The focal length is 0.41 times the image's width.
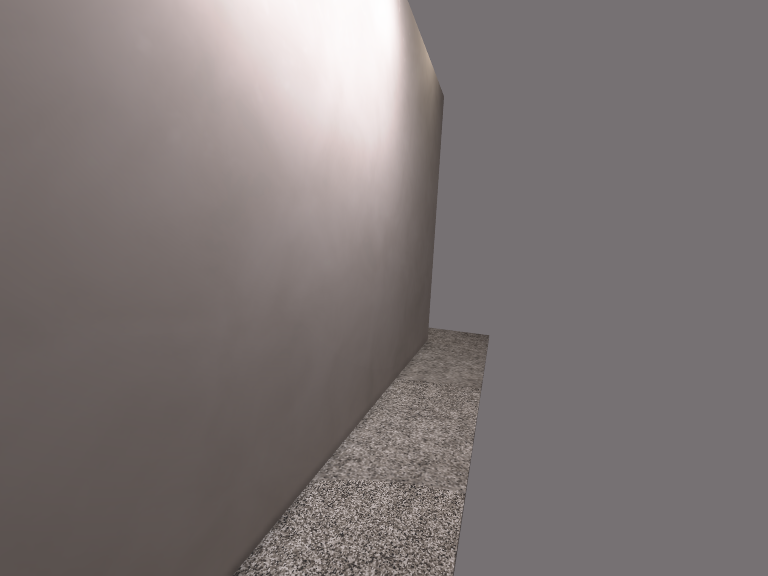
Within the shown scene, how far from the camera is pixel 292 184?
3.243 ft

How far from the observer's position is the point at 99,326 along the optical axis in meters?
0.54

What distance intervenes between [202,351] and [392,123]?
149.4 centimetres

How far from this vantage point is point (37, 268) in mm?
461

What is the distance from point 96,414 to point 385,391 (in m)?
1.64

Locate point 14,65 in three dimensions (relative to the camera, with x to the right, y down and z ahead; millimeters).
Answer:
(-465, -280, 423)

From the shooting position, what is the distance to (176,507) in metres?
0.71

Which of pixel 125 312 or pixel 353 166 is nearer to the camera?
pixel 125 312

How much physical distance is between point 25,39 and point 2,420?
0.49 m

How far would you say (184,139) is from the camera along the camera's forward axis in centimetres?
65.1

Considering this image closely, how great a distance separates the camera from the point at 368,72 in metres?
1.42

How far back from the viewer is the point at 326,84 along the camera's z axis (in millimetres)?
1116

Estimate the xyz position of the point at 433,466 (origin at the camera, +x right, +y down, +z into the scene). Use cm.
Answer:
(20.3, 73.1, 137.5)

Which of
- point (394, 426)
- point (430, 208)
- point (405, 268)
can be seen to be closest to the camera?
point (394, 426)

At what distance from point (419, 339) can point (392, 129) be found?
170.4 cm

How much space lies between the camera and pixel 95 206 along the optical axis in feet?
1.71

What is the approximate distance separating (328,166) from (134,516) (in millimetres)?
1048

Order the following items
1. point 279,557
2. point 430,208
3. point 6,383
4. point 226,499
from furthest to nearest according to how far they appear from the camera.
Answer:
point 430,208 → point 279,557 → point 226,499 → point 6,383

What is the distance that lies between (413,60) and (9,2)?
78.19 inches

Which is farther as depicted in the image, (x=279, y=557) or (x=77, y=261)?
(x=279, y=557)

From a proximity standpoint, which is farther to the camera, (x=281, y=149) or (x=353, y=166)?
(x=353, y=166)

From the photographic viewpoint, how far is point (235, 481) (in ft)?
2.86

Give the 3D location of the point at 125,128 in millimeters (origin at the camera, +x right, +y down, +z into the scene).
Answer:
(-424, -261, 550)
